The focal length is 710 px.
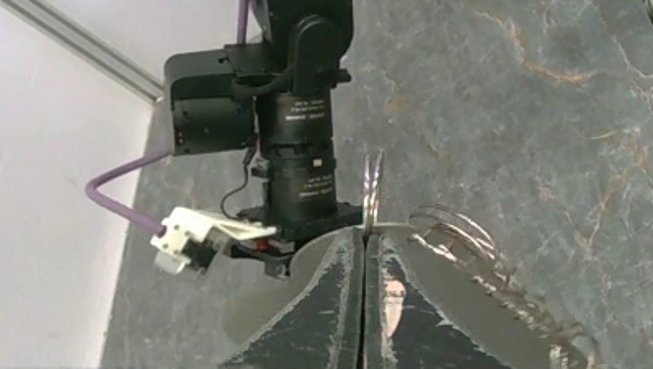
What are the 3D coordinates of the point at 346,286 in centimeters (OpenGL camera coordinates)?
(0.3, -1.6, -11.3)

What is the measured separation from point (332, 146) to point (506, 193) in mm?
161

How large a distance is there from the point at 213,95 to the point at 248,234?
0.330 feet

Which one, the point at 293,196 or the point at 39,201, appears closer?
the point at 293,196

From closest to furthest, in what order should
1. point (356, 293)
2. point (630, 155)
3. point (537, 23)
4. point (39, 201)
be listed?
point (356, 293) → point (630, 155) → point (537, 23) → point (39, 201)

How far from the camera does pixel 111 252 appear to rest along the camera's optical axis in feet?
3.17

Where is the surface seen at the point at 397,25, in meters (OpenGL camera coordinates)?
(0.082, 0.181, -0.793)

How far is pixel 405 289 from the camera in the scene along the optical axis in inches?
4.29

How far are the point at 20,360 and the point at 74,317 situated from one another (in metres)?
0.09

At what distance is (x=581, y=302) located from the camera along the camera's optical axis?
49.4cm

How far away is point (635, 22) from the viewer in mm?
572

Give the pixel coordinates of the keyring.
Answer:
(505,286)

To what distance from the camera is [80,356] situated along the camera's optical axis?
0.89 m

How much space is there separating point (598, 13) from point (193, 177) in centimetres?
54.4

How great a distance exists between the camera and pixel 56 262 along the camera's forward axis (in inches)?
35.95

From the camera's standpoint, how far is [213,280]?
798 millimetres

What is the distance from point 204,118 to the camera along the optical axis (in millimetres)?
485

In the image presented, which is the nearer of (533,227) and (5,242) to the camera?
(533,227)
